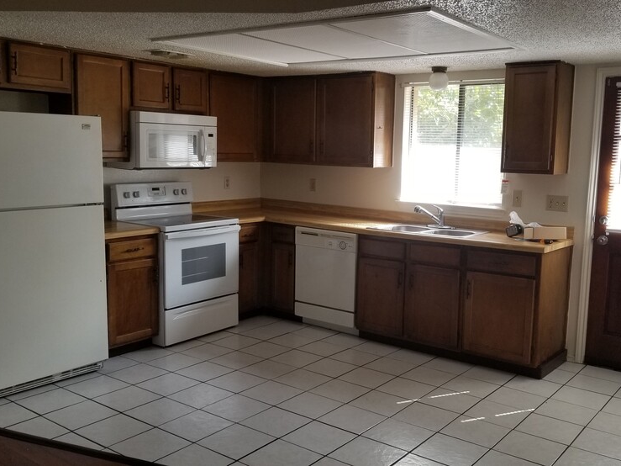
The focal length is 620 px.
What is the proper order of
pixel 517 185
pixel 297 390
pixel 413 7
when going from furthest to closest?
pixel 517 185 → pixel 297 390 → pixel 413 7

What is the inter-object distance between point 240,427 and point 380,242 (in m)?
1.87

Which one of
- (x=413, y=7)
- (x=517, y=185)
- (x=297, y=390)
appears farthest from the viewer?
(x=517, y=185)

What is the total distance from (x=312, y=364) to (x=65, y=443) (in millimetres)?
1654

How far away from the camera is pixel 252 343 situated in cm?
470

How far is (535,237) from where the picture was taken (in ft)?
13.5

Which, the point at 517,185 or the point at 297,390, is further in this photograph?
the point at 517,185

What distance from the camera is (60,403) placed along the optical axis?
11.8 ft

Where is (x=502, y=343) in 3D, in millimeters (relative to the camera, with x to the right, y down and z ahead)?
(1284, 741, 4078)

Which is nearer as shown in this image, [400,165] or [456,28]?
[456,28]

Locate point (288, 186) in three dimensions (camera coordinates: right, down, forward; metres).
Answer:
(-0.21, -0.45, 5.95)

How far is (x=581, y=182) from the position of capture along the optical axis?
13.9 ft

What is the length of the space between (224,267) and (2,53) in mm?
2088

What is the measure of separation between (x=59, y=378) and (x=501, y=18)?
3253 millimetres

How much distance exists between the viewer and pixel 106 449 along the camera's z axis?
306 cm

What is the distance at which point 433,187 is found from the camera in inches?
198

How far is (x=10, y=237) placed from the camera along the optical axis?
3.57m

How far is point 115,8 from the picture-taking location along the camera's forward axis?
9.70 ft

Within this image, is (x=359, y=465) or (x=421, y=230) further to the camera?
(x=421, y=230)

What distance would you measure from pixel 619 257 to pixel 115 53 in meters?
3.72

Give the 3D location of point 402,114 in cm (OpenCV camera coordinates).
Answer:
(76, -98, 508)

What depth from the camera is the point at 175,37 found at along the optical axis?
11.8 ft

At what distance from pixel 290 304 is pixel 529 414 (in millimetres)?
2350
